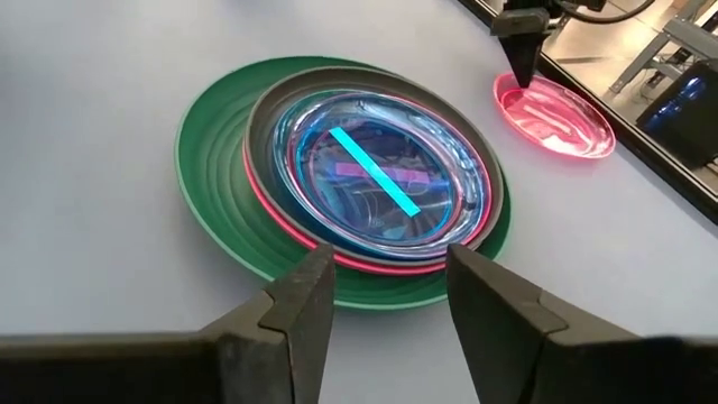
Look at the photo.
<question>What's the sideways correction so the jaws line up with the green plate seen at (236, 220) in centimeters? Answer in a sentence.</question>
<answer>The TCP must translate sideways to align with the green plate, by 9.1 cm to the left.</answer>
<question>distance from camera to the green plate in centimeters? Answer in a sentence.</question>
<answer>The green plate lies at roughly 23.7 cm from the camera.</answer>
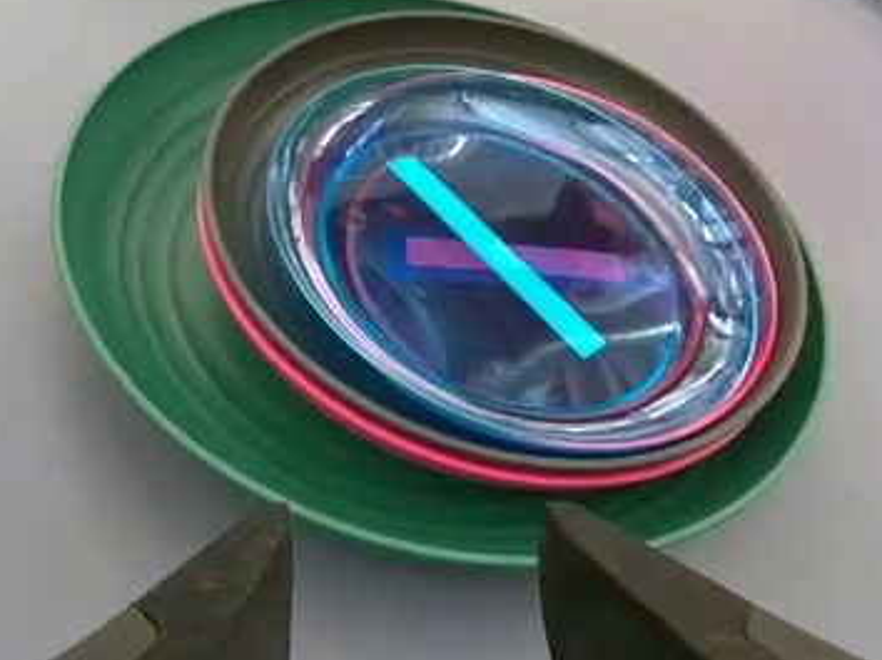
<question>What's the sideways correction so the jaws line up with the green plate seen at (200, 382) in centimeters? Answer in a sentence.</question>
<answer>The TCP must translate sideways to align with the green plate, by 5.3 cm to the left.</answer>
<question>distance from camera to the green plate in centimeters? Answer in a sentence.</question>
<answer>The green plate lies at roughly 23.6 cm from the camera.</answer>
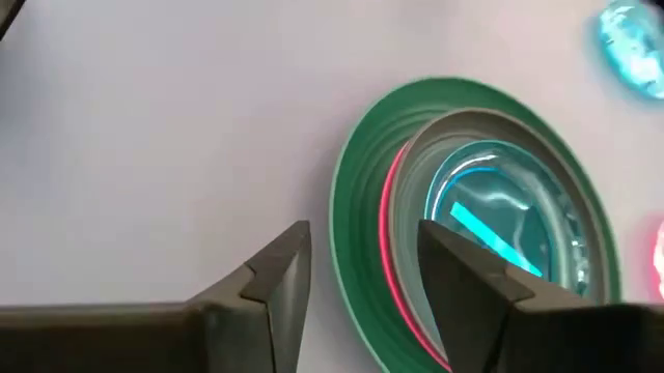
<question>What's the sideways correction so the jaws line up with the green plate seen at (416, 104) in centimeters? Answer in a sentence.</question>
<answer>The TCP must translate sideways to align with the green plate, by 5.4 cm to the right.</answer>
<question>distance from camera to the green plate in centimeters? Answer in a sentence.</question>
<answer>The green plate lies at roughly 26.0 cm from the camera.</answer>
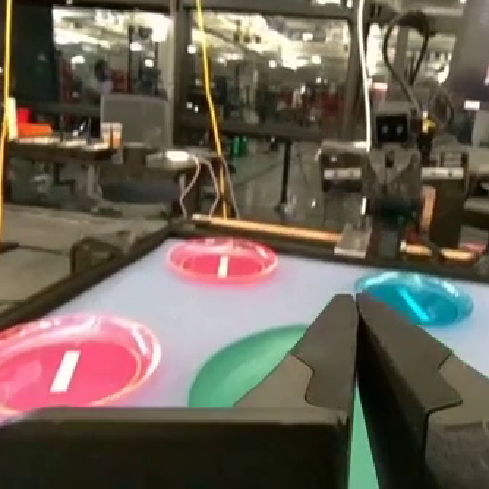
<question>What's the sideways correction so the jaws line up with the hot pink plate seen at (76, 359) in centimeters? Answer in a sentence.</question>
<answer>The TCP must translate sideways to align with the hot pink plate seen at (76, 359), by 21.7 cm to the left.</answer>
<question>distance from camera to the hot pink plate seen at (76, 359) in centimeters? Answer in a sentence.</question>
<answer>The hot pink plate seen at (76, 359) lies at roughly 42.2 cm from the camera.</answer>
